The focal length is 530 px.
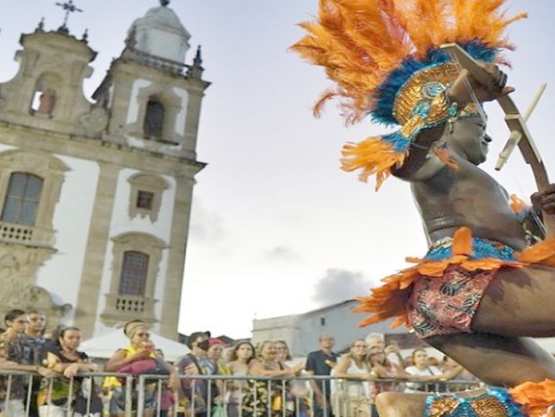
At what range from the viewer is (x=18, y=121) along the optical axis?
18271 millimetres

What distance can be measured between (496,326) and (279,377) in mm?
4248

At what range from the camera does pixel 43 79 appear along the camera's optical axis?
1998 cm

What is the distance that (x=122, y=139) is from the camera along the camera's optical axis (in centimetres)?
1964

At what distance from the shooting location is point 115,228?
17976 mm

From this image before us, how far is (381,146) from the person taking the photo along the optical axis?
220 cm

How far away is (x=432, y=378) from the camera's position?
20.9 ft

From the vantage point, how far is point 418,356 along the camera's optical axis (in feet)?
24.4

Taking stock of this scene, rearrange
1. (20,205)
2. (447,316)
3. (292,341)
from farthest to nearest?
(292,341), (20,205), (447,316)

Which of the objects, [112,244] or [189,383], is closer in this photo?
[189,383]

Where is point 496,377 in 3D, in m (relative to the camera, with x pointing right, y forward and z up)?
(0.84, 2.05, -0.64)

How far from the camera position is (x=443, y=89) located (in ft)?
7.45

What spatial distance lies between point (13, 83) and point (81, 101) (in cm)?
242

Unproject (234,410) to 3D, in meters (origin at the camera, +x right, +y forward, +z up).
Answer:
(-0.51, 6.30, -2.38)

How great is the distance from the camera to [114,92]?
20.7 m

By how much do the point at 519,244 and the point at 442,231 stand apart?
1.08 feet

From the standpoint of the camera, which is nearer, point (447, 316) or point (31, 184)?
point (447, 316)

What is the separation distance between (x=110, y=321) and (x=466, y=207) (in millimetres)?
16016

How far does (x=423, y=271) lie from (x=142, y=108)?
1994cm

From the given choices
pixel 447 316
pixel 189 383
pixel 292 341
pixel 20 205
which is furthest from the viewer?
pixel 292 341

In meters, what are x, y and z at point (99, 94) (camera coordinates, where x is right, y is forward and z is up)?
(-8.15, 24.24, 5.19)

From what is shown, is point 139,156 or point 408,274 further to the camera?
point 139,156

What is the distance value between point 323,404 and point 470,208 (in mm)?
4569
